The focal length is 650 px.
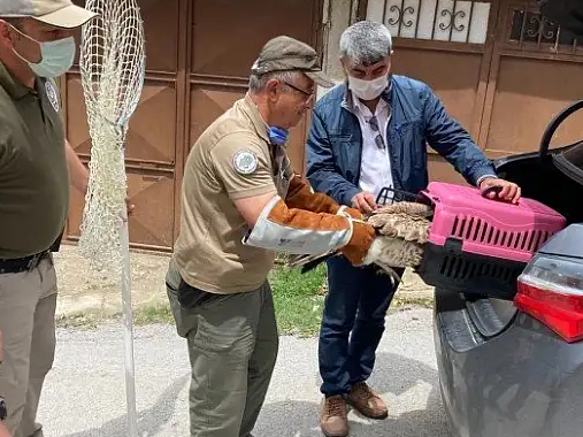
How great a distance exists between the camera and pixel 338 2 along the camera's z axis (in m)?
4.93

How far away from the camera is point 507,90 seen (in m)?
5.05

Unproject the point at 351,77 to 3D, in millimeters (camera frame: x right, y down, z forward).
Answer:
(268, -631, 2913)

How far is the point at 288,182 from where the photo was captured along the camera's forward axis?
8.61 ft

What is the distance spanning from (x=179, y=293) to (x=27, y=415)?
0.91m

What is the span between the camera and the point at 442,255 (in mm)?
2169

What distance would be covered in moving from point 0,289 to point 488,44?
3.95m

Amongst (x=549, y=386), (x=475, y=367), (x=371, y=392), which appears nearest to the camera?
(x=549, y=386)

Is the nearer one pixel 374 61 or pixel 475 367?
pixel 475 367

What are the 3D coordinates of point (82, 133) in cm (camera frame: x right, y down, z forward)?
(-181, -73, 568)

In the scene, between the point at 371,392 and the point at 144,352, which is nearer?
the point at 371,392

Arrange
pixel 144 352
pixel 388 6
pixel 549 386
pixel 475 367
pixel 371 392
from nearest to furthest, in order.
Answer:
1. pixel 549 386
2. pixel 475 367
3. pixel 371 392
4. pixel 144 352
5. pixel 388 6

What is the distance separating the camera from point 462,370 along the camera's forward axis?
2088 mm

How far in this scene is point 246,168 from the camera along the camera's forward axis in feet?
7.09

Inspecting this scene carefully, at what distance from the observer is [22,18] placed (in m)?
2.16

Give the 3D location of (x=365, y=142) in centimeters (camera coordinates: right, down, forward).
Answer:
(34, -35, 301)

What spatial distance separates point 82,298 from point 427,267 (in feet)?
11.1

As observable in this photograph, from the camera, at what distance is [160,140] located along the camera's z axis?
5.53 meters

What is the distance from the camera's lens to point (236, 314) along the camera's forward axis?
2.43 meters

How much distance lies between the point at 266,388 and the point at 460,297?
0.91 m

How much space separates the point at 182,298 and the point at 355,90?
47.9 inches

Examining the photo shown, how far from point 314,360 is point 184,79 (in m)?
2.66

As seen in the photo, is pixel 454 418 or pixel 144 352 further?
pixel 144 352
